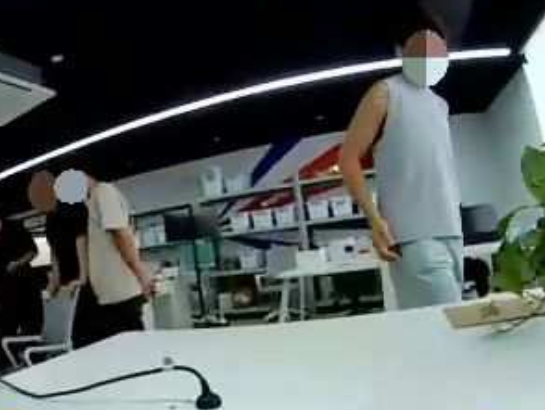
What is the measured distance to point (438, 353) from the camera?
588 millimetres

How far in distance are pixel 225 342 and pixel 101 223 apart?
4.138 feet

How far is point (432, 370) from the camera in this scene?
51.5 cm

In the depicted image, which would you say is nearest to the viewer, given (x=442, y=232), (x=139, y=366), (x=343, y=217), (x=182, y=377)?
(x=182, y=377)

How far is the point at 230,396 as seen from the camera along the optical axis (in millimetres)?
532

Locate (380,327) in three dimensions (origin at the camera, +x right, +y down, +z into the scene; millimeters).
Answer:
(252, 276, 840)

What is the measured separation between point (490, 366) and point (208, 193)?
5.008 m

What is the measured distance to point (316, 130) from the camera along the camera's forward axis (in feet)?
17.716

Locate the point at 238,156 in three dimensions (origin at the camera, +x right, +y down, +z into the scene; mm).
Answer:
(-488, -698, 5582)

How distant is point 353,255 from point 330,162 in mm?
2374

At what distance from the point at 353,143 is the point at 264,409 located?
1.164m

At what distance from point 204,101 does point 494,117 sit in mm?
3759

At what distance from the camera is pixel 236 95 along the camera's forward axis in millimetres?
3913

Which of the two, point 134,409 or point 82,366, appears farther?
point 82,366

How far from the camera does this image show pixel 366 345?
2.354ft

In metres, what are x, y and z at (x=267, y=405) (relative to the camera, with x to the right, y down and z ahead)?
(-0.004, 0.271, 0.480)

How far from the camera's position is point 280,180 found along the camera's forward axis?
5.302 m

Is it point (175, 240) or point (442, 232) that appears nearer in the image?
point (442, 232)

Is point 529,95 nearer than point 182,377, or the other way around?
point 182,377

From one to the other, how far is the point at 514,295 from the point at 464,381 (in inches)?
22.81

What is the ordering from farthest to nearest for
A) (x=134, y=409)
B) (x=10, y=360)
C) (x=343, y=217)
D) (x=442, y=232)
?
(x=343, y=217), (x=10, y=360), (x=442, y=232), (x=134, y=409)

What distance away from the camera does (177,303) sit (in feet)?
13.128

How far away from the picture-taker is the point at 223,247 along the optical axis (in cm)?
528.7
